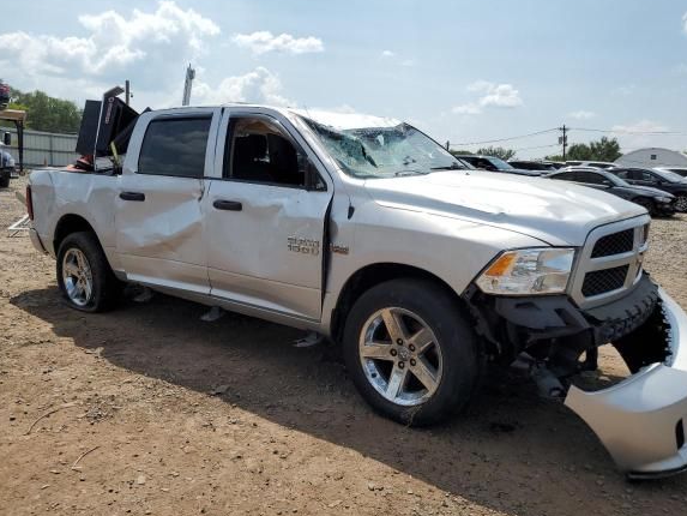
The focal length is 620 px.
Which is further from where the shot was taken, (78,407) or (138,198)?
(138,198)

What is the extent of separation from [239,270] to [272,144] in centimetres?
98

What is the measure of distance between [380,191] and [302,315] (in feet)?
3.28

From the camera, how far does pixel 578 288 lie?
3188 mm

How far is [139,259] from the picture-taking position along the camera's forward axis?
16.9 feet

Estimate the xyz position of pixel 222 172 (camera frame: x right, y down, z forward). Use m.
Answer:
(-0.88, -0.62, 4.51)

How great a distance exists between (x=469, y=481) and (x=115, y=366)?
2.76 metres

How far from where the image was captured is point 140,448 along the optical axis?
3.38 m

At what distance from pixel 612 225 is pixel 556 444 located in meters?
1.28

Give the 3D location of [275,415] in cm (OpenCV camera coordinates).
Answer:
(-42, 98, 380)

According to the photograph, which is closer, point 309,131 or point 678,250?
point 309,131

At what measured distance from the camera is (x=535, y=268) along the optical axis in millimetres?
3107

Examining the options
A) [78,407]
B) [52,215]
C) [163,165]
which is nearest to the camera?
[78,407]

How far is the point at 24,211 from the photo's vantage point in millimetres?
13979

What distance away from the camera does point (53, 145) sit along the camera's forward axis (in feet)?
110

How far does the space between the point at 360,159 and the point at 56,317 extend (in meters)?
3.38

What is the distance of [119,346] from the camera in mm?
4971

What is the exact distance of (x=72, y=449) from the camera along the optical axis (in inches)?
132

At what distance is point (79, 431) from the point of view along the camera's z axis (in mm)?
3563

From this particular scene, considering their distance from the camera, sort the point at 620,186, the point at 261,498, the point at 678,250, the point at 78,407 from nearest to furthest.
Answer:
the point at 261,498, the point at 78,407, the point at 678,250, the point at 620,186

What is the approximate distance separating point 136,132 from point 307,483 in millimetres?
3456

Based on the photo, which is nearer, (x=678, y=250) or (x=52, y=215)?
(x=52, y=215)

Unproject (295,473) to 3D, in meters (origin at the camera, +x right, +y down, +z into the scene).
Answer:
(-0.25, 1.10, 3.14)
